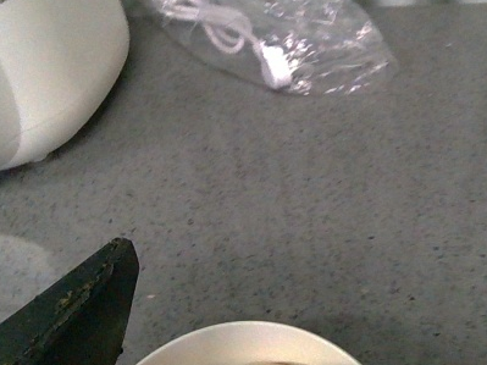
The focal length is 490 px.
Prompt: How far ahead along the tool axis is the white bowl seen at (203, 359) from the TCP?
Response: Something like 5 centimeters.

